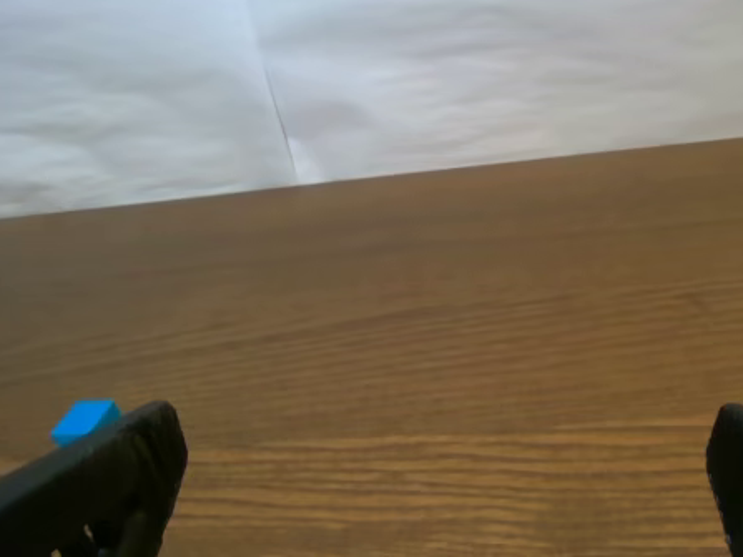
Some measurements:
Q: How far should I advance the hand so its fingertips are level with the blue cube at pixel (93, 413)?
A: approx. 17.1 centimeters
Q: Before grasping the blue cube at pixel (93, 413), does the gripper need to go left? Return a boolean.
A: true
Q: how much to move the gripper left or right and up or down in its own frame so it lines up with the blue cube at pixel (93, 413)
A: left: 21.9 centimeters, then down: 16.4 centimeters
